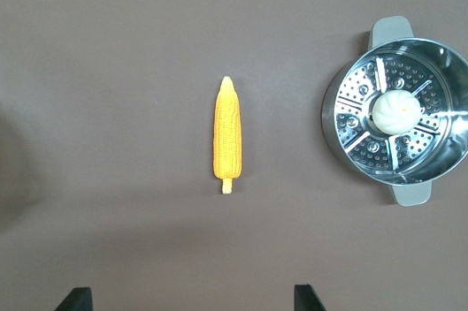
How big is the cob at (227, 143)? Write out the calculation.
Real span ≈ 20.5 cm
Opposite edges: (227, 76), (227, 193)
Apparent span = 193 - 76 = 117 px
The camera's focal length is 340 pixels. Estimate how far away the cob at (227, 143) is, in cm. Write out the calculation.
Distance from the camera = focal length · real span / apparent span = 340 · 20.5 / 117 = 59.6 cm
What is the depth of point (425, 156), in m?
0.617
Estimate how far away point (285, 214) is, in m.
0.641
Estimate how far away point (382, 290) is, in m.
0.650
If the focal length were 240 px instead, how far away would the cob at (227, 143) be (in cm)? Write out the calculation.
Distance from the camera = focal length · real span / apparent span = 240 · 20.5 / 117 = 42.1 cm
